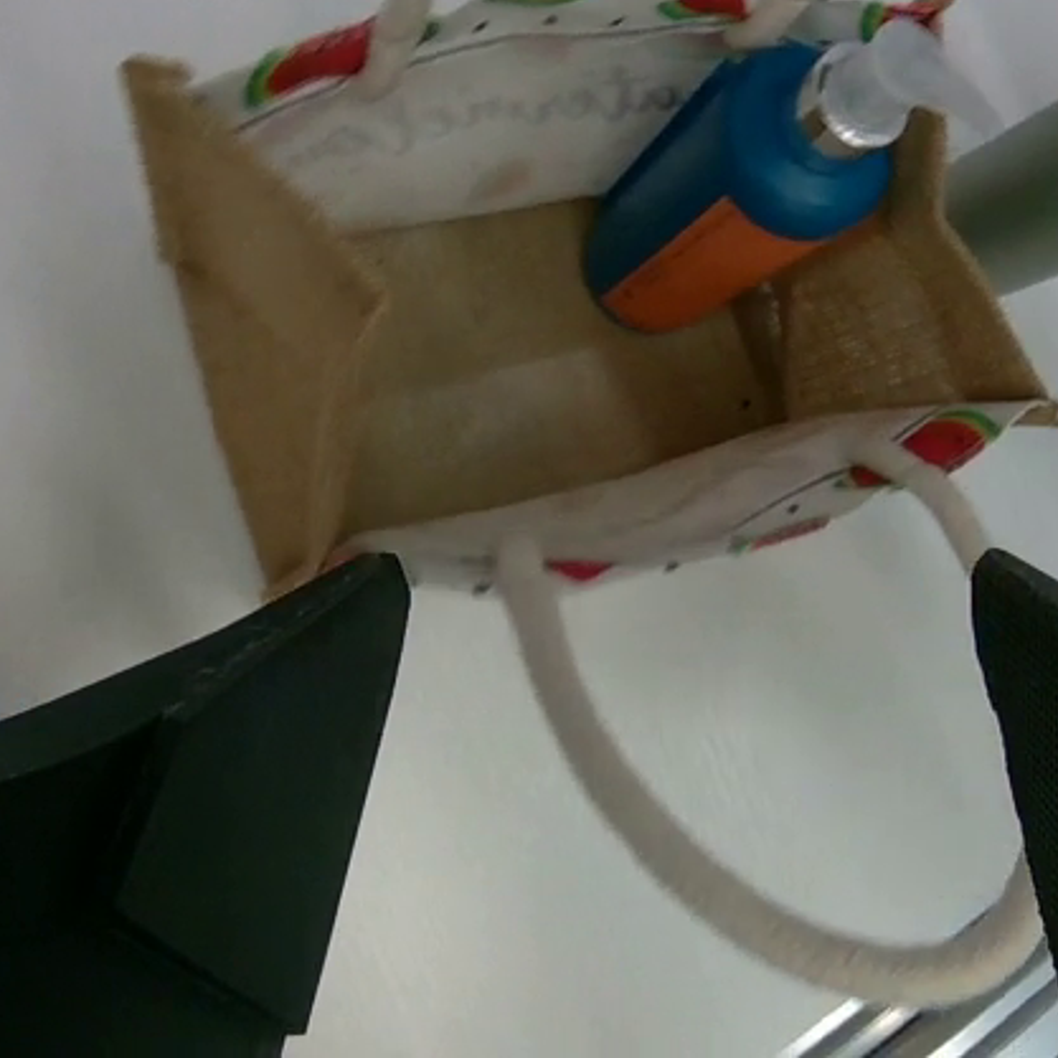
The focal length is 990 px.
[INFO] width of the blue-capped bottle at (770, 163) in scene: 57 mm.
[INFO] camera depth of the handle at (917, 975): 177 mm.
[INFO] camera proximity the blue-capped bottle at (770, 163) vs the bag: The blue-capped bottle.
